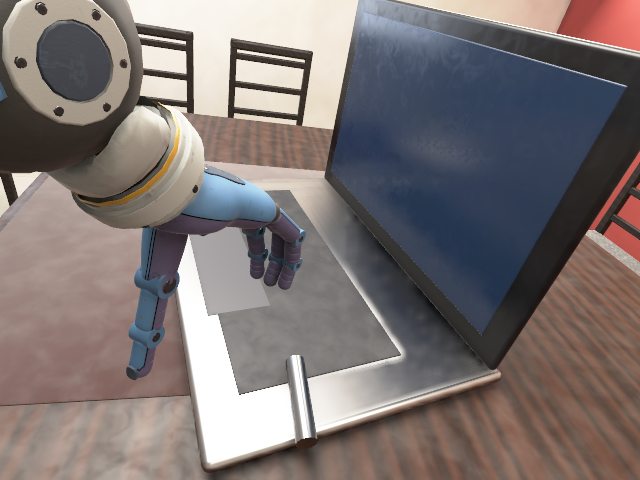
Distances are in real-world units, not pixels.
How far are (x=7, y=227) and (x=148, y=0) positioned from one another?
251.4 centimetres

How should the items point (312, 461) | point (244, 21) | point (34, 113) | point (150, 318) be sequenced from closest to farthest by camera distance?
point (34, 113) < point (150, 318) < point (312, 461) < point (244, 21)

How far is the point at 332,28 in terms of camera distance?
2925mm

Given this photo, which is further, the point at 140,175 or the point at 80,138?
the point at 140,175

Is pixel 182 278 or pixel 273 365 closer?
pixel 273 365

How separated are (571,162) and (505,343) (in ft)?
0.941

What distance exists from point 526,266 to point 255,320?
42.6cm

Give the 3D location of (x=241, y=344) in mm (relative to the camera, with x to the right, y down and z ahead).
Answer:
(-121, 161, 596)

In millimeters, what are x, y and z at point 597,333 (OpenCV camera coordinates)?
(585, 197, 813)

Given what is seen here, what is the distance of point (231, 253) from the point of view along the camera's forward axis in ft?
2.558

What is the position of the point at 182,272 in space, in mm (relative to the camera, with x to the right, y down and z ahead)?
(-254, 60, 712)

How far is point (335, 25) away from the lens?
9.571 feet

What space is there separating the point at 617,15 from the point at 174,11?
10.264 feet

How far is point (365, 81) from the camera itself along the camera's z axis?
2.969 ft

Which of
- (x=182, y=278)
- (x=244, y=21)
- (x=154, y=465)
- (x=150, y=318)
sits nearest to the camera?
(x=150, y=318)

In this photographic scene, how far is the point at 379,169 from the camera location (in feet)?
2.892

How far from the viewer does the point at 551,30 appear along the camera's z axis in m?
3.232

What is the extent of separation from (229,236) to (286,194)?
25.6 cm

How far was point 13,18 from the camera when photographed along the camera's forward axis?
0.097 metres

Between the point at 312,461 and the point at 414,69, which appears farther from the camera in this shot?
the point at 414,69

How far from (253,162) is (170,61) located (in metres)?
2.143

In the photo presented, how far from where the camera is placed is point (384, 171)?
0.864 m

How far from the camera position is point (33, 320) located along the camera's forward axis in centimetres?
59.7
